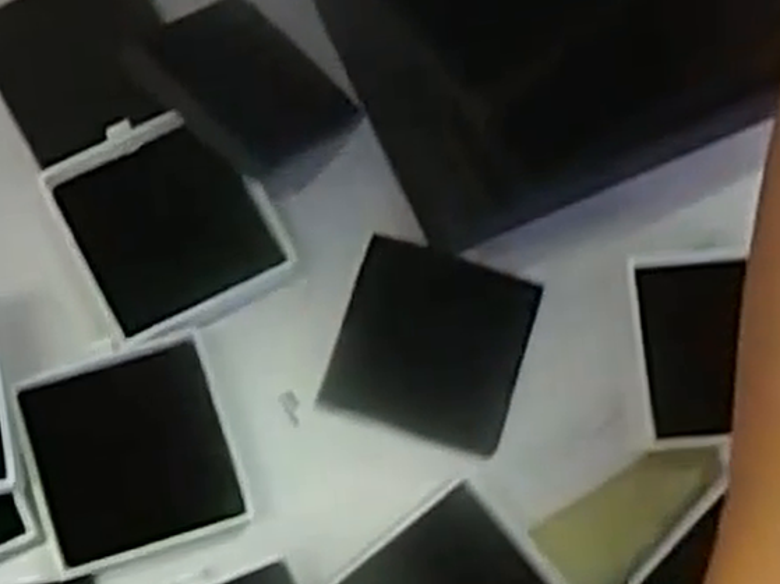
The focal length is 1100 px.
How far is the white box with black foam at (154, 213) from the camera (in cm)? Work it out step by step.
Endpoints: (119, 139), (209, 316)
Real span: about 9.2 cm
Apparent span = sqrt((209 - 119)^2 + (316 - 139)^2) = 199 px
Depth = focal length * real span / apparent span = 1100 * 9.2 / 199 = 50.9 cm
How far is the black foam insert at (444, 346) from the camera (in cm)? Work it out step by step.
Endpoints: (342, 320), (518, 377)
Real span: about 8.6 cm
Apparent span = sqrt((518 - 342)^2 + (377 - 320)^2) = 185 px
Depth = focal length * real span / apparent span = 1100 * 8.6 / 185 = 51.1 cm
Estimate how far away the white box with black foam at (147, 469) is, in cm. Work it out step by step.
Endpoints: (34, 494), (225, 431)
Real span: about 9.0 cm
Apparent span = sqrt((225 - 34)^2 + (494 - 431)^2) = 201 px
Depth = focal length * real span / apparent span = 1100 * 9.0 / 201 = 49.3 cm
